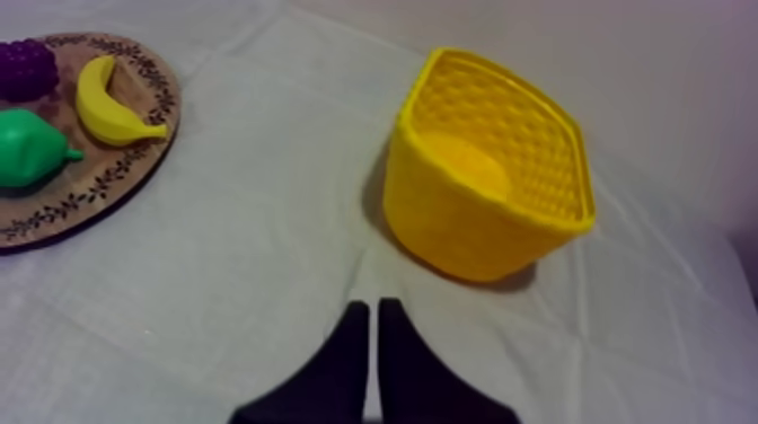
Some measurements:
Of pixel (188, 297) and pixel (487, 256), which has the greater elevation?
pixel (487, 256)

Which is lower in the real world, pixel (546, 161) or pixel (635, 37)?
pixel (546, 161)

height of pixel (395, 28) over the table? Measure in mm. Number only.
24

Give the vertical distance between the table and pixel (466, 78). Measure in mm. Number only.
79

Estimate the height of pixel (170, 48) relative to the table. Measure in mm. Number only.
0

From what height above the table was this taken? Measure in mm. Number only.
281

